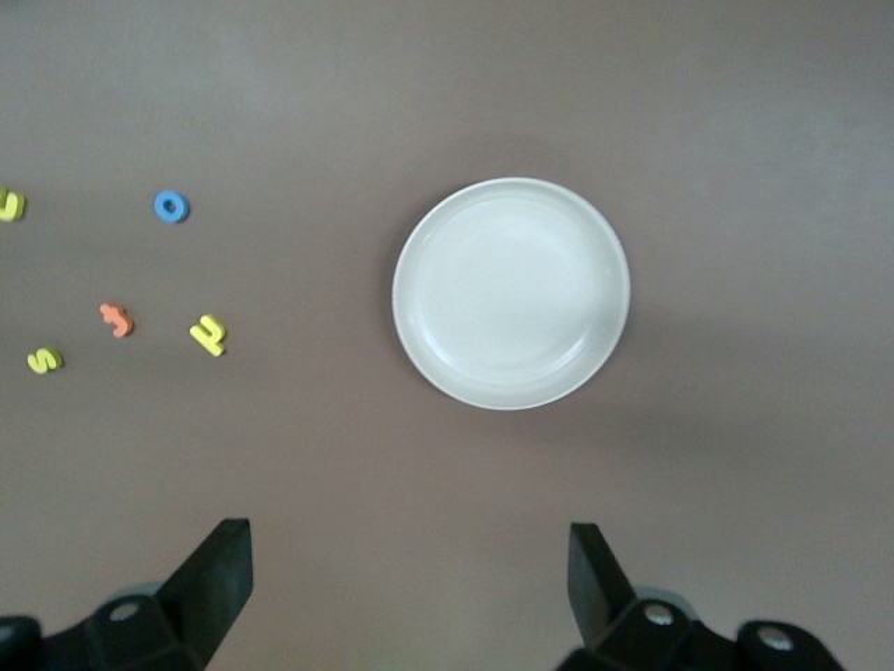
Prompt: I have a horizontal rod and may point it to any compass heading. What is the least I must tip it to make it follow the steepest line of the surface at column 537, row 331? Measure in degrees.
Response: 1

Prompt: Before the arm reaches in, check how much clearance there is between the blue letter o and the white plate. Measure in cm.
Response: 18

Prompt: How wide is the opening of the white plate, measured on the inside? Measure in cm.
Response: 19

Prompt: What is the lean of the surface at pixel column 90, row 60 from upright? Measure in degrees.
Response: 90

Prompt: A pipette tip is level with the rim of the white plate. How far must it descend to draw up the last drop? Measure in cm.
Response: 2

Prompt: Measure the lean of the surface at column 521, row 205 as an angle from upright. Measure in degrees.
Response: 68

